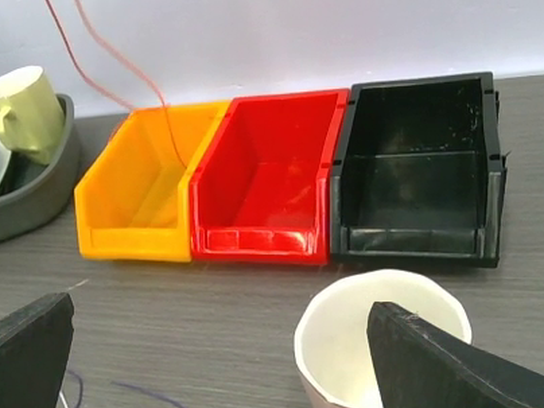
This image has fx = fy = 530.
The approach depth from the fingertips to the orange bin seen at (138, 193) is about 341 mm.
The straight-line distance between the gripper tips and the pink-handled mug seen at (333, 348) is 152 mm.
